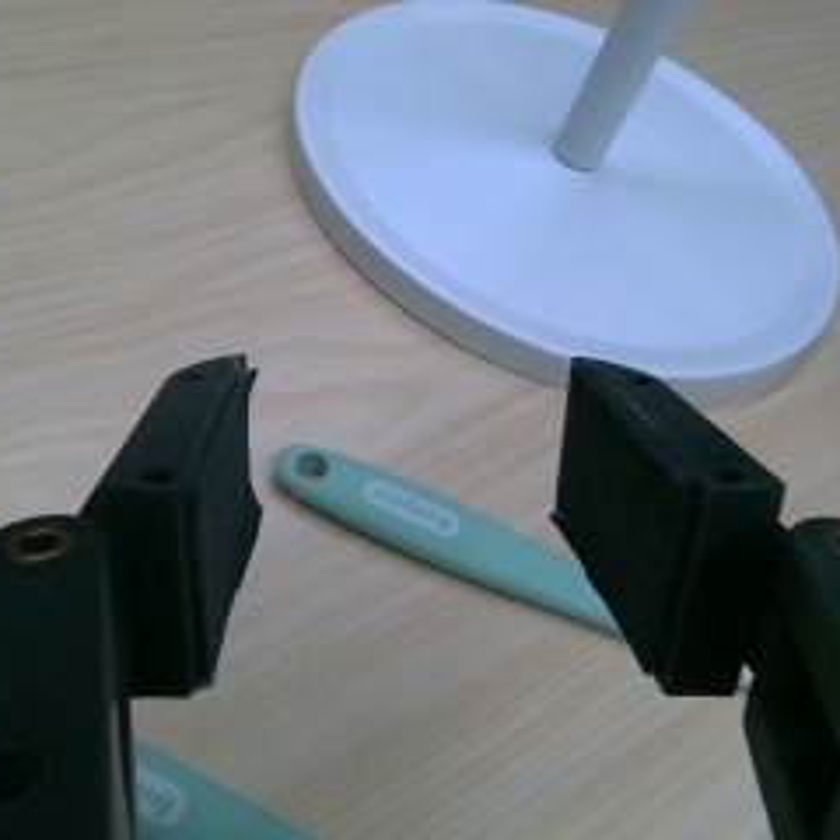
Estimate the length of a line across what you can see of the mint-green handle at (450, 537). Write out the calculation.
Actual size ≈ 1.5 cm
Opposite edges: (439, 563), (465, 506)
Apparent size = √((465 − 439)² + (563 − 506)²) = 63 px
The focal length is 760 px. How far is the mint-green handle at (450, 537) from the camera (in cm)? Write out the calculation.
Distance from the camera = focal length × actual size ÷ apparent size = 760 × 1.5 ÷ 63 = 18.1 cm
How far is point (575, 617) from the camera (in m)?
0.185
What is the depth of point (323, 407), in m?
0.205
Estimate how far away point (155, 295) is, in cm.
21.4
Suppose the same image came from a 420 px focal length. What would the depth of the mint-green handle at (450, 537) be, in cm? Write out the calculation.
Distance from the camera = focal length × actual size ÷ apparent size = 420 × 1.5 ÷ 63 = 10.0 cm
